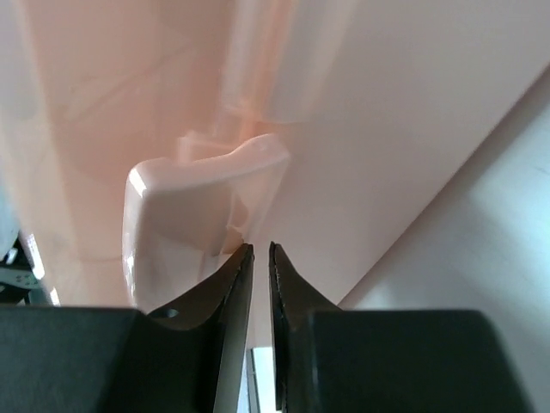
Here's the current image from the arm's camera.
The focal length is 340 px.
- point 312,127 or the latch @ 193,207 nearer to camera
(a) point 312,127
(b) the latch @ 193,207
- (b) the latch @ 193,207
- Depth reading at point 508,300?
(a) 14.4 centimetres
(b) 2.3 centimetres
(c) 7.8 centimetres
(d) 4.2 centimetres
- (a) 14.4 centimetres
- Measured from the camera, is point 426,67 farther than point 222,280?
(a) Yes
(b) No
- (a) Yes
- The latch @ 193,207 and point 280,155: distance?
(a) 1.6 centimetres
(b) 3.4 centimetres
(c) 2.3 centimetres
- (b) 3.4 centimetres
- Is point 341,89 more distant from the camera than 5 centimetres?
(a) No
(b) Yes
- (b) Yes
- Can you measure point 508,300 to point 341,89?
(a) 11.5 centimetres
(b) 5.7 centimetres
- (a) 11.5 centimetres
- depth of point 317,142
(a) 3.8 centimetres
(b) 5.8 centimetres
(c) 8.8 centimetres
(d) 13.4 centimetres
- (d) 13.4 centimetres
